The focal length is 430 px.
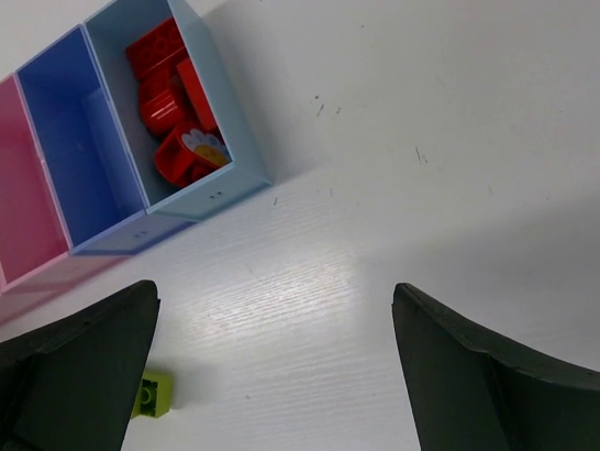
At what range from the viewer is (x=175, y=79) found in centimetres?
34.9

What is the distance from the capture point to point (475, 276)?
30.5cm

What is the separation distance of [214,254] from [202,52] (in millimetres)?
161

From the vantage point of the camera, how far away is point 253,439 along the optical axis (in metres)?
0.342

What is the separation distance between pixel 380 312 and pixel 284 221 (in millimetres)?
103

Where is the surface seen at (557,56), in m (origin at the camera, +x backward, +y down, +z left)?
(-0.301, -0.116, -0.178)

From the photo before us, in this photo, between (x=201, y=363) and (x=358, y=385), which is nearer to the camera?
(x=358, y=385)

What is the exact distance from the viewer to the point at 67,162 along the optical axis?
35.8 cm

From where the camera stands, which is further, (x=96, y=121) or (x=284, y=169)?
(x=96, y=121)

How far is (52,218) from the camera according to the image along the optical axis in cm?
41.4

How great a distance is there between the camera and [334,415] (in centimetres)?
32.5

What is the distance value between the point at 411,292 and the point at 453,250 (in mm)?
195

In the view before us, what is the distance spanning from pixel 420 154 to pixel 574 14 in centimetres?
13.7

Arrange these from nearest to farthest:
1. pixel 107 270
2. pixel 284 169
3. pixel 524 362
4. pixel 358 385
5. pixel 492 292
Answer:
pixel 524 362
pixel 492 292
pixel 358 385
pixel 284 169
pixel 107 270

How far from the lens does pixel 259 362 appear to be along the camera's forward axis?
0.345 m

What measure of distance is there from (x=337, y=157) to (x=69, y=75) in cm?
24.9

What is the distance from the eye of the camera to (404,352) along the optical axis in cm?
13.2

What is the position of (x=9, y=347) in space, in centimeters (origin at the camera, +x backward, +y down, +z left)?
(-8.6, 2.5, 6.0)

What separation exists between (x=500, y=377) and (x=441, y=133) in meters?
0.272

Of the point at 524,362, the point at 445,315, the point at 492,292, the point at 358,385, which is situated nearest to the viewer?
the point at 524,362

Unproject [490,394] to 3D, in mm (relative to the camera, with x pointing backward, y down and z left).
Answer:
(-76, 30, -34)

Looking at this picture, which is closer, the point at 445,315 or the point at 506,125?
the point at 445,315

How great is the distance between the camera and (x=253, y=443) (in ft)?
1.120
